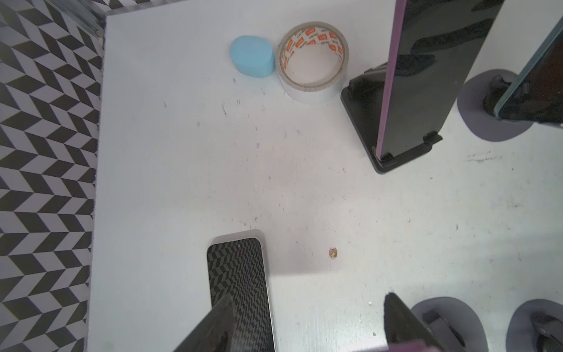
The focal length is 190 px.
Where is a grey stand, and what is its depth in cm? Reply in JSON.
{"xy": [493, 130], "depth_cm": 23.8}
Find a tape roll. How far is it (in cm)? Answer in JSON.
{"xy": [311, 54], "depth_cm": 27.8}
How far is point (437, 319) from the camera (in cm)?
20.7
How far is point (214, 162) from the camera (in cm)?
27.2
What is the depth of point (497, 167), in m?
0.232
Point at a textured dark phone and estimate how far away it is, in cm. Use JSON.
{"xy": [235, 260], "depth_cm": 23.9}
